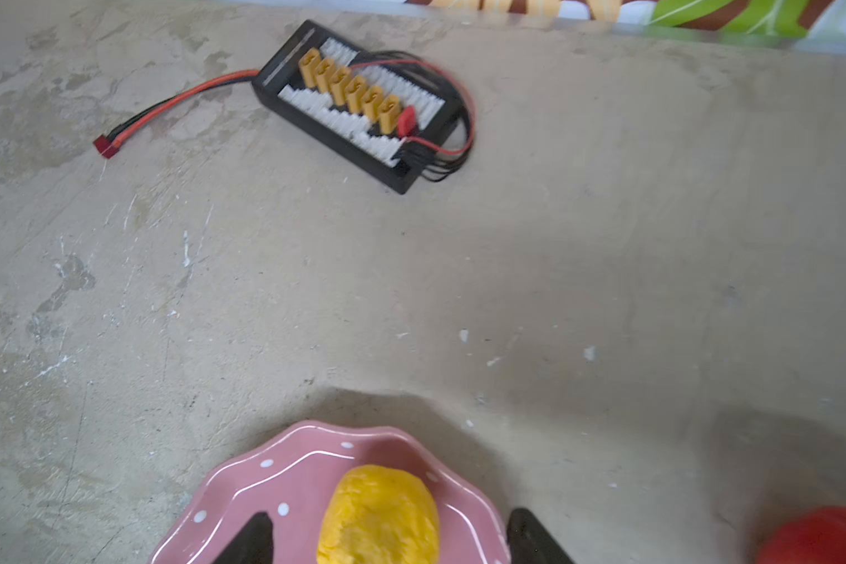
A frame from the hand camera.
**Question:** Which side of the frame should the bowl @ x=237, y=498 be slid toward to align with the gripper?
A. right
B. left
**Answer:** A.

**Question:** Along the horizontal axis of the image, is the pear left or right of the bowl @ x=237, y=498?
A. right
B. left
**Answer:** A.

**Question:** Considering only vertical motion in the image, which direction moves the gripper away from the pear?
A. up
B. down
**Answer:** A.

